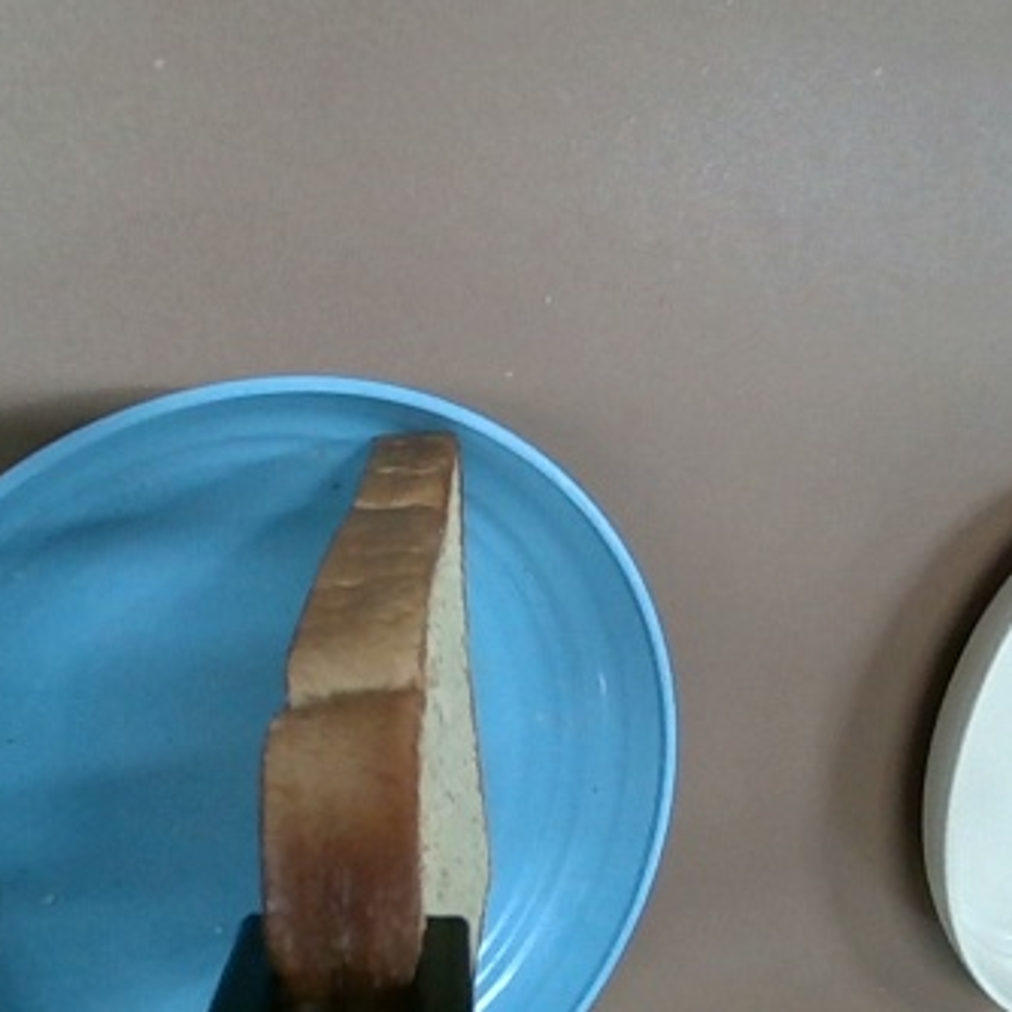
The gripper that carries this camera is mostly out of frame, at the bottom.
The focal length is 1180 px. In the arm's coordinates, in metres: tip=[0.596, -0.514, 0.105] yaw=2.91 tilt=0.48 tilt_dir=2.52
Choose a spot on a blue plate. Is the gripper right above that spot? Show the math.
Blue plate: pixel (13, 852)
Where the gripper would land: (169, 718)
Error right in the image ≈ -0.035 m
Error up in the image ≈ -0.023 m
Image right, in the arm's axes = (cos(yaw), sin(yaw)) = (cos(2.91), sin(2.91)) = (-0.973, 0.230)
Image up, in the arm's axes = (-sin(yaw), cos(yaw)) = (-0.230, -0.973)
Move = error right · image right + error up · image up = -0.035 · (-0.973, 0.230) + (-0.023) · (-0.230, -0.973) = (0.039, 0.014) m
Goal = tip + move = (0.596, -0.514) + (0.039, 0.014) = (0.635, -0.500) m
Length of the move = √(0.039² + 0.014²) = 0.041 m
Lined up (within 0.02 m)? 0.041 ≥ 0.02, so no
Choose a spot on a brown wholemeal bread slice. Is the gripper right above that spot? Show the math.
Brown wholemeal bread slice: pixel (371, 771)
Where the gripper would land: (169, 718)
Error right in the image ≈ -0.004 m
Error up in the image ≈ 0.043 m (as if seen from straight overhead; perspective puts the point's pixel below the landing spot)
Image right, in the arm's axes = (cos(yaw), sin(yaw)) = (cos(2.91), sin(2.91)) = (-0.973, 0.230)
Image up, in the arm's axes = (-sin(yaw), cos(yaw)) = (-0.230, -0.973)
Move = error right · image right + error up · image up = -0.004 · (-0.973, 0.230) + 0.043 · (-0.230, -0.973) = (-0.006, -0.043) m
Goal = tip + move = (0.596, -0.514) + (-0.006, -0.043) = (0.590, -0.557) m
Length of the move = √((-0.006)² + (-0.043)²) = 0.043 m
Lined up (within 0.02 m)? 0.043 ≥ 0.02, so no
